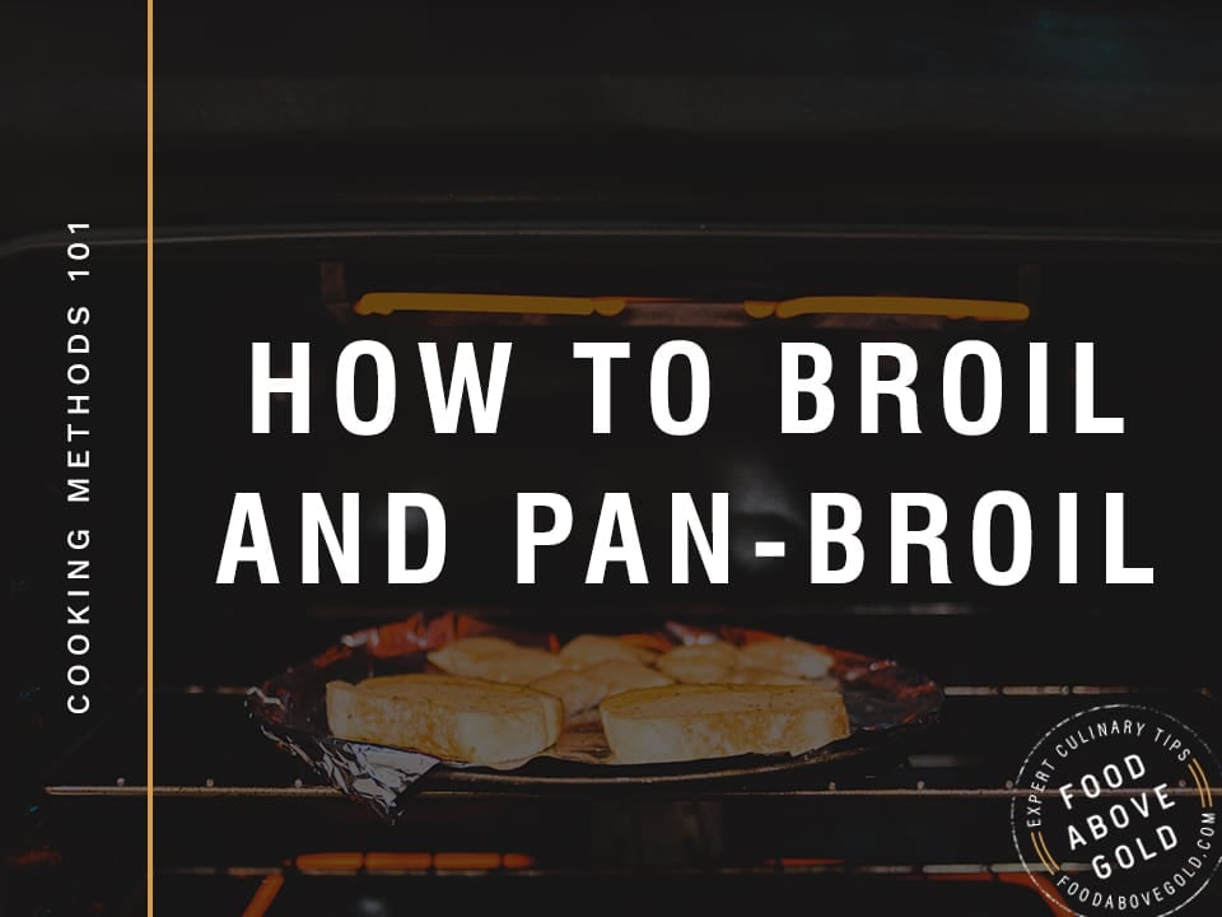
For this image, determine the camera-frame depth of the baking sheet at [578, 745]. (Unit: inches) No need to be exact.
28 in
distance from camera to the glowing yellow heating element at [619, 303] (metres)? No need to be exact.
0.66 m
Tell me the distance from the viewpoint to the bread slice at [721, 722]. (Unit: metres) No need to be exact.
0.68 m
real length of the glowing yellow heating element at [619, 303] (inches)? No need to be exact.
12 in
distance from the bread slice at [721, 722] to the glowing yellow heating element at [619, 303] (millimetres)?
197 mm
